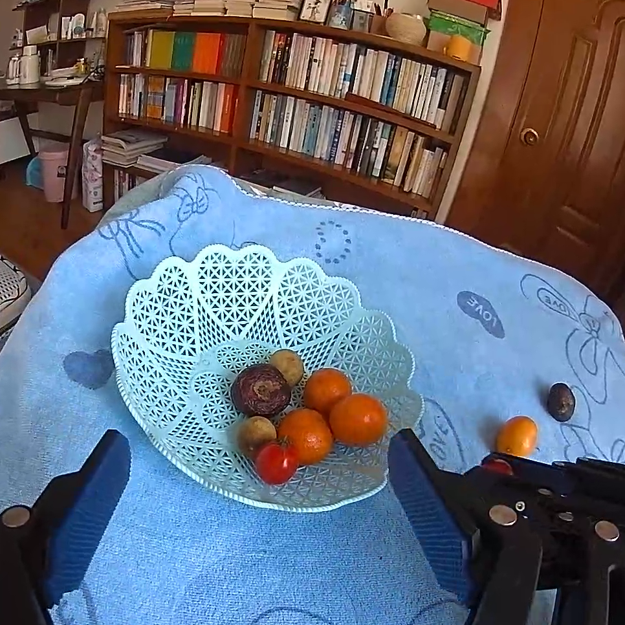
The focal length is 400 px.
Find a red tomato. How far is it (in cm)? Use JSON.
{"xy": [276, 460], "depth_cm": 23.0}
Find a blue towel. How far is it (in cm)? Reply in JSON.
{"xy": [219, 621], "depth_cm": 17.7}
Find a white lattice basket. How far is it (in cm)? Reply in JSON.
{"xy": [211, 317], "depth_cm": 32.4}
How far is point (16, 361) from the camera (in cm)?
23.6
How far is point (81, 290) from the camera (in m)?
0.28
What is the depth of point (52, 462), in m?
0.18
